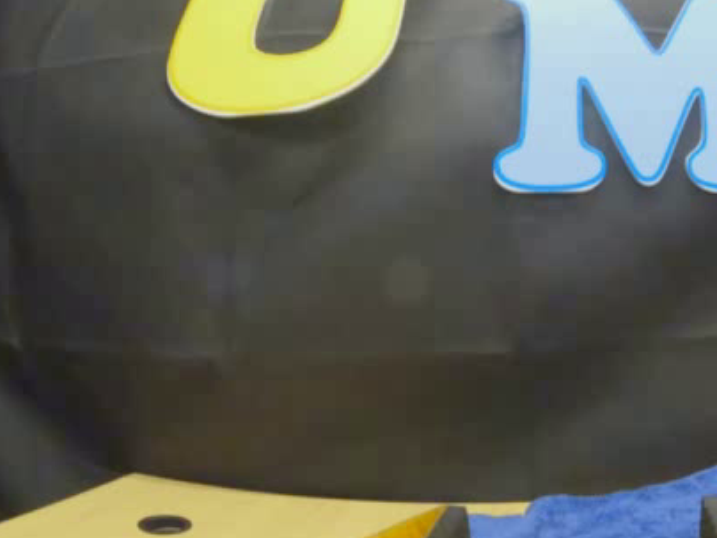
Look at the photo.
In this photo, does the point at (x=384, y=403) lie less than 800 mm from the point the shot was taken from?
yes
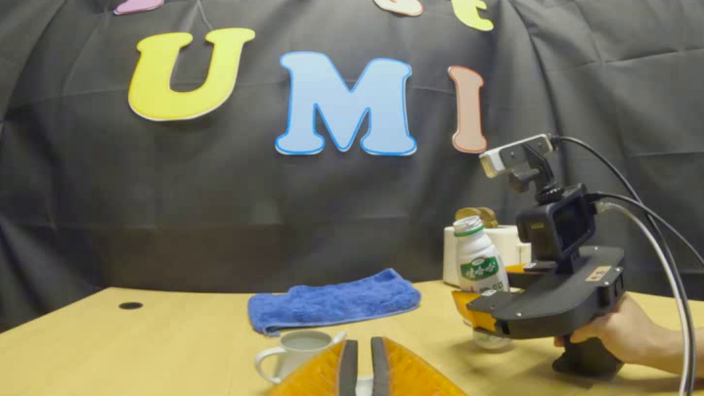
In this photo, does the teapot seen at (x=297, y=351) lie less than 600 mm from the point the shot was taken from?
yes
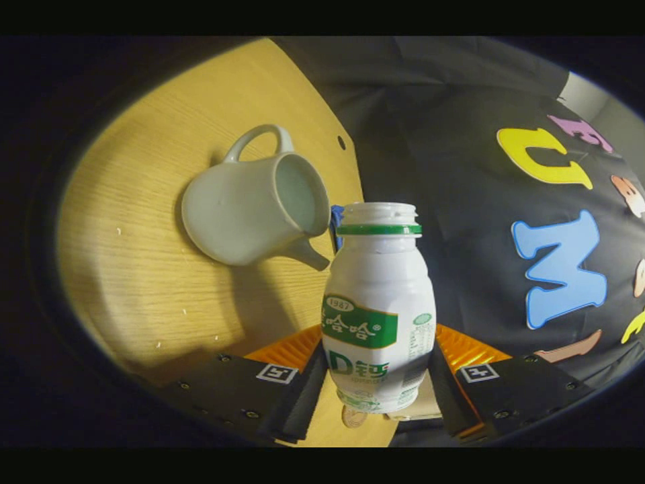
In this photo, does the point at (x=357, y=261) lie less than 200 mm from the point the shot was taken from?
yes
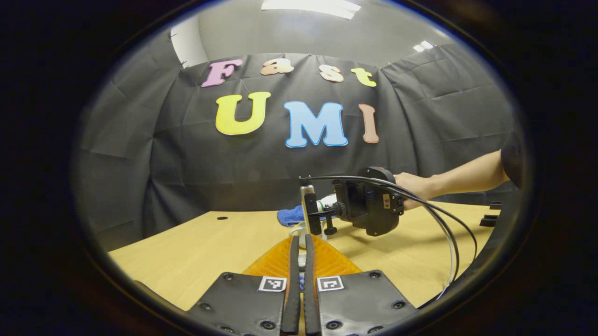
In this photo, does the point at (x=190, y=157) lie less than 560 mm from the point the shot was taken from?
no
